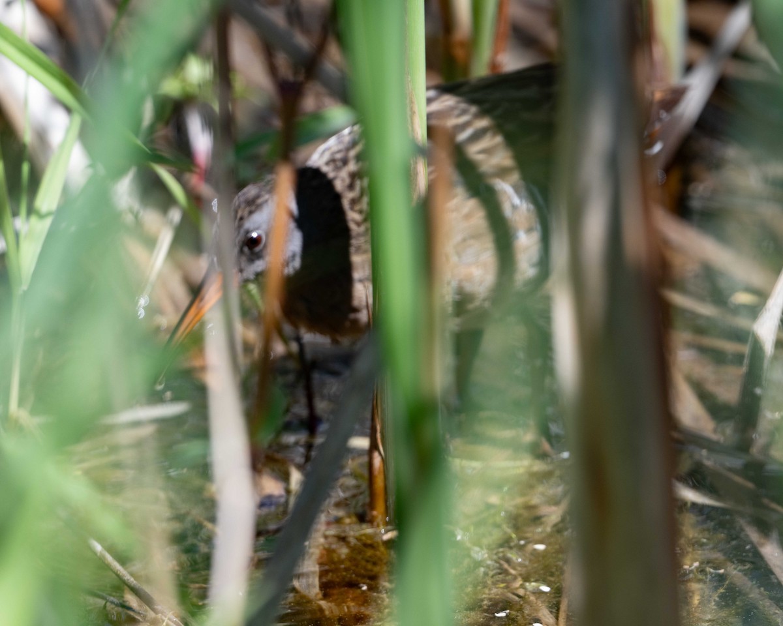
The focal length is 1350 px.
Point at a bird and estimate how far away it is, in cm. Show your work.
Location: (472, 208)
Endpoints: (177, 327), (551, 145)
Apparent span = √((551 - 177)² + (327 - 145)²) = 416 px
Physical span ≈ 19.4 cm
Depth = focal length × physical span / apparent span = 1350 × 19.4 / 416 = 63.0 cm
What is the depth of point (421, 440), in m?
0.318
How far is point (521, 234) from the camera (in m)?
0.616
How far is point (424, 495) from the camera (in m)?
0.317
